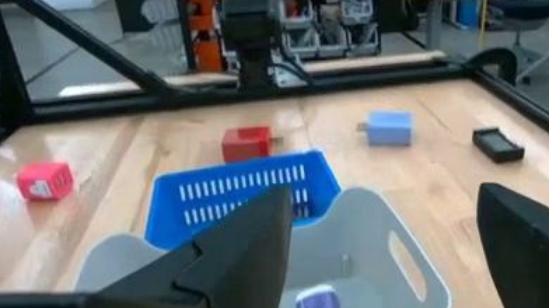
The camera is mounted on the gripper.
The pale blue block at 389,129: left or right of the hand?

right

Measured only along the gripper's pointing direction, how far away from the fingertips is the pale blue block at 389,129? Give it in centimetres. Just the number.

41.6

